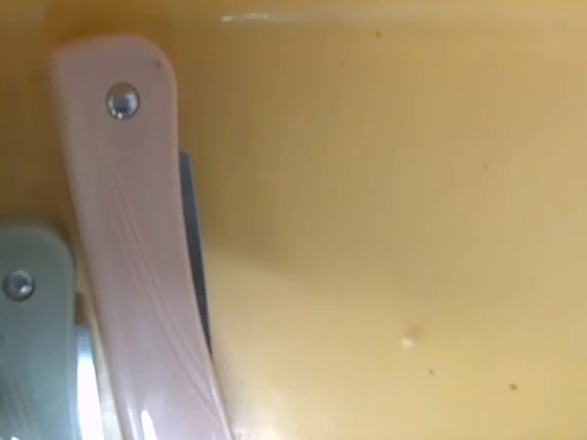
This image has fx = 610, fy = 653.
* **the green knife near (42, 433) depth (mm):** 112
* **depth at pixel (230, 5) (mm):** 109
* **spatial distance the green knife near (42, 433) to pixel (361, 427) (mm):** 69
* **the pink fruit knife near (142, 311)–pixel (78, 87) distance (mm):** 40
